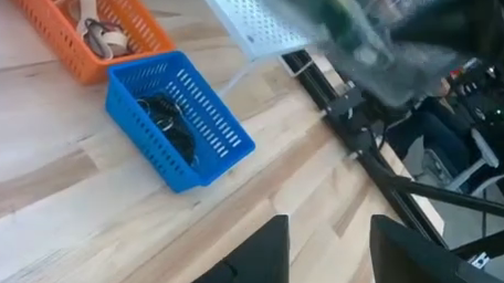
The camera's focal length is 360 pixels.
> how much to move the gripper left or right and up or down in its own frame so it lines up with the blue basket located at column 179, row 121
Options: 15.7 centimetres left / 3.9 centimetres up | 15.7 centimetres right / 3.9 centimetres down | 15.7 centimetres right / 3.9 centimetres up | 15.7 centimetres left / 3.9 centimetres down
15.7 centimetres left / 3.9 centimetres down
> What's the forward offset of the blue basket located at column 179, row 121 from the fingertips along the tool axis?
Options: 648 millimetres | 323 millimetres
323 millimetres
